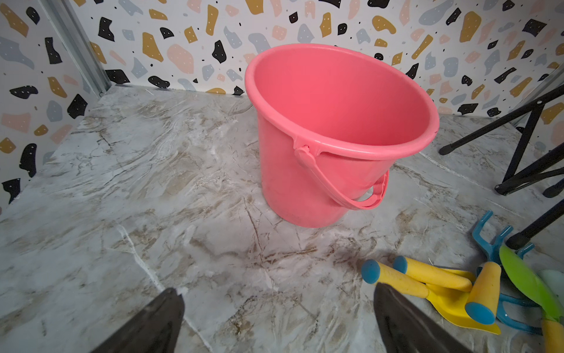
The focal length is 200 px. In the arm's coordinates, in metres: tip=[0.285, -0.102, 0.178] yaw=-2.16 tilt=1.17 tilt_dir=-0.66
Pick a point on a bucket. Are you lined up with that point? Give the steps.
Bucket: pixel (347, 115)
Where the gripper would land if it went straight down: (255, 333)
Offset right in the image: about 0.123 m
Offset up in the image: about 0.262 m
Image right, in the arm's axes = (cos(yaw), sin(yaw)) = (cos(-2.16), sin(-2.16)) = (-0.556, -0.831)
Image up, in the arm's axes = (-sin(yaw), cos(yaw)) = (0.831, -0.556)
Move = offset right * image right + offset up * image up = 0.123 * (-0.556, -0.831) + 0.262 * (0.831, -0.556) = (0.149, -0.248) m
Goal = tip + move = (0.285, -0.102) + (0.149, -0.248) = (0.434, -0.350) m
Length of the move = sqrt(0.149^2 + (-0.248)^2) = 0.289 m
Lined up (within 0.02 m)? 0.289 >= 0.02, so no
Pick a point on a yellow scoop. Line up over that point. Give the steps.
Yellow scoop: pixel (447, 299)
Where the gripper would land if it went straight down: (255, 333)
Offset right in the image: about 0.254 m
Offset up in the image: about 0.035 m
Image right, in the arm's axes = (cos(yaw), sin(yaw)) = (cos(-2.16), sin(-2.16)) = (-0.556, -0.831)
Image up, in the arm's axes = (-sin(yaw), cos(yaw)) = (0.831, -0.556)
Move = offset right * image right + offset up * image up = 0.254 * (-0.556, -0.831) + 0.035 * (0.831, -0.556) = (-0.112, -0.231) m
Goal = tip + move = (0.285, -0.102) + (-0.112, -0.231) = (0.173, -0.333) m
Length of the move = sqrt((-0.112)^2 + (-0.231)^2) = 0.257 m
Lined up already (within 0.02 m)? 0.257 >= 0.02, so no
